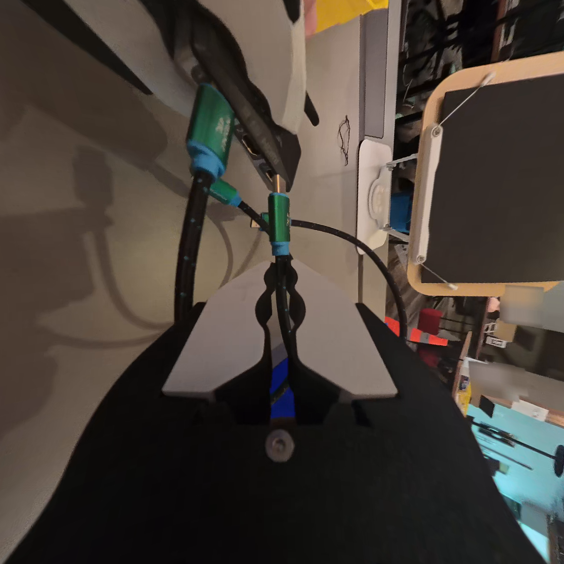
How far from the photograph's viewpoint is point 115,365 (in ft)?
0.678

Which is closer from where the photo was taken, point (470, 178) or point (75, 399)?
point (75, 399)

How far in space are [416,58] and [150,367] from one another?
213.0 cm

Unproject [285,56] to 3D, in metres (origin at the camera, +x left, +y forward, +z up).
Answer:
(-0.001, 0.091, 0.086)

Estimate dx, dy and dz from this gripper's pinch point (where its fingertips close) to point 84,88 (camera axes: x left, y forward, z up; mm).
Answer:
(137, 22, 125)

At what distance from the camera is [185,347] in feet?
0.248

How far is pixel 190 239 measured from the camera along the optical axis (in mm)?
88

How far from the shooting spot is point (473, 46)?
5.860 ft

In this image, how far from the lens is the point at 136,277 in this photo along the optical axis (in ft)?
0.683

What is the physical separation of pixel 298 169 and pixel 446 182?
0.763 feet

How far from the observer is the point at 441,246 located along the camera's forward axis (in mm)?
399

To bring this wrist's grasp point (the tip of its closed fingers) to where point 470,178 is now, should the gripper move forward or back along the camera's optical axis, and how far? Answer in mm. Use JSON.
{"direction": "forward", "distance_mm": 217}

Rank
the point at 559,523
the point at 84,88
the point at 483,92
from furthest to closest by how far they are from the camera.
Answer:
1. the point at 559,523
2. the point at 483,92
3. the point at 84,88

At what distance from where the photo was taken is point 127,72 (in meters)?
0.101

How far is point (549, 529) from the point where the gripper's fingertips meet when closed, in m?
8.021

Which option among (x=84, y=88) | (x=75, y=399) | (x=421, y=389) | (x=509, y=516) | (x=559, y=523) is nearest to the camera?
(x=509, y=516)

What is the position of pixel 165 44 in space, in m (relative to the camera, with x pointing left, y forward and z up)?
(0.044, 0.090, 0.090)

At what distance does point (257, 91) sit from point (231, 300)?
9.4 cm

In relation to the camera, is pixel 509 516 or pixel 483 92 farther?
pixel 483 92

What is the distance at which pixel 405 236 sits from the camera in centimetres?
47.2

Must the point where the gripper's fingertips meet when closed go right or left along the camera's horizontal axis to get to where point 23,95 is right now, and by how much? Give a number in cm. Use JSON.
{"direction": "left", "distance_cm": 15.9}

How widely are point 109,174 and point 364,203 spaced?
444 millimetres

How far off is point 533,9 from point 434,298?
170.39 inches

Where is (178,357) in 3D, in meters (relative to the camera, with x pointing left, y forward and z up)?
(0.032, 0.072, -0.023)

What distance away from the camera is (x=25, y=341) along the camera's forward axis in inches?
6.44

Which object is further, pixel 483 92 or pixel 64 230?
pixel 483 92

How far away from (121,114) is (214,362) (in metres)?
0.216
